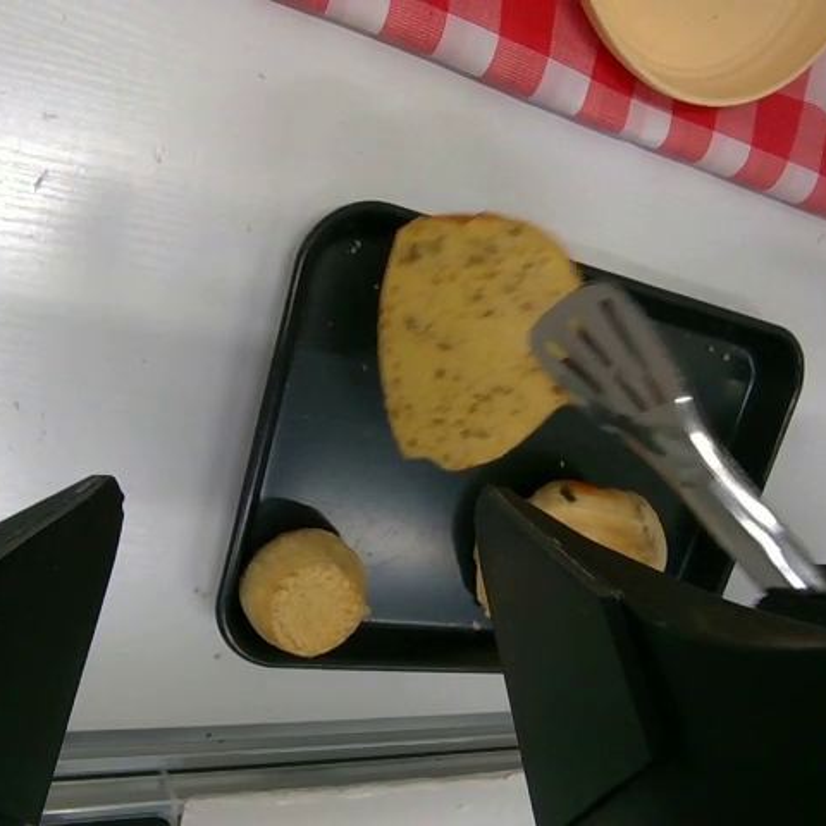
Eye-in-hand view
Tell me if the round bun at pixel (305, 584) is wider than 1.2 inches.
Yep.
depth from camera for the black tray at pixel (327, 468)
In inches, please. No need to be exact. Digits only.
14
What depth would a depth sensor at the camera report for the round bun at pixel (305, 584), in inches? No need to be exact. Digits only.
13
